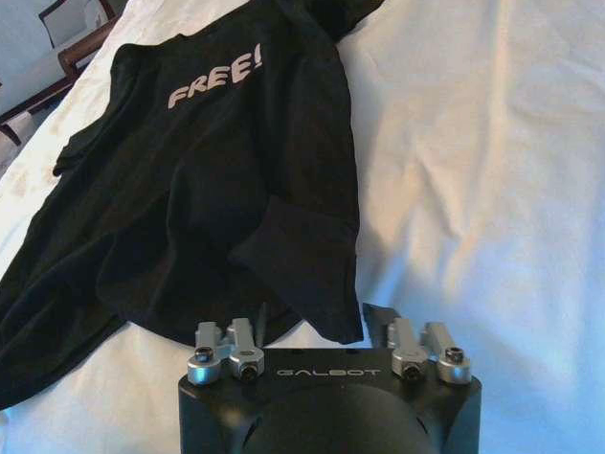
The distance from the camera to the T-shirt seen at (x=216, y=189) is 322mm.
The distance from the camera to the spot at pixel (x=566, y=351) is 198mm.
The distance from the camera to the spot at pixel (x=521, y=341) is 208mm.
